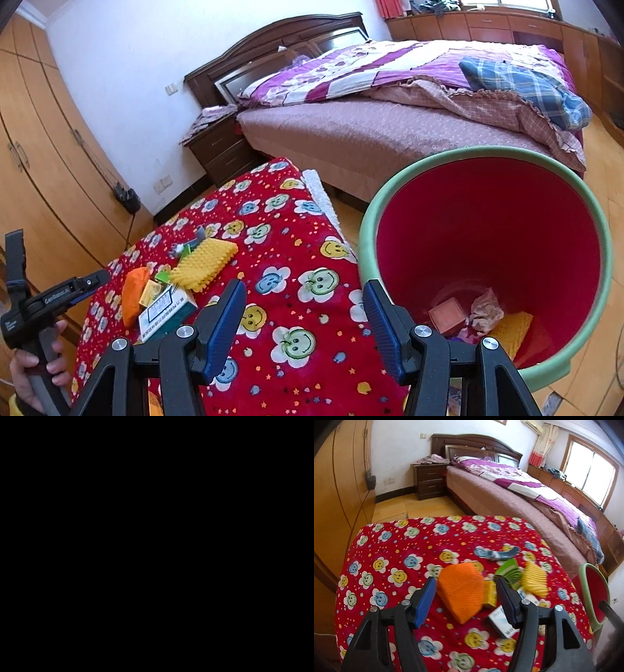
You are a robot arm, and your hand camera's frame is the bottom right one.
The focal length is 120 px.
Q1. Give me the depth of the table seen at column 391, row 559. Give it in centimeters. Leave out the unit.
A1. 20.7

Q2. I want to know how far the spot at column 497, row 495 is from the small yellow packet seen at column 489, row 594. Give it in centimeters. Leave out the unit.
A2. 86.4

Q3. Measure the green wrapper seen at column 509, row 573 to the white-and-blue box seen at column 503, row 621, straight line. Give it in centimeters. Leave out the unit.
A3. 10.0

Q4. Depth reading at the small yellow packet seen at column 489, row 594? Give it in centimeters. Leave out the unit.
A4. 16.7

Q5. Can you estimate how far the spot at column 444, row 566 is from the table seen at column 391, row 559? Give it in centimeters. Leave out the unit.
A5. 11.3

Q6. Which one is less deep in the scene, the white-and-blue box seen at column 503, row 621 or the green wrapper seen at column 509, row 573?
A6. white-and-blue box

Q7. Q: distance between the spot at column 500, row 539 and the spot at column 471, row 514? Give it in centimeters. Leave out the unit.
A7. 98.1

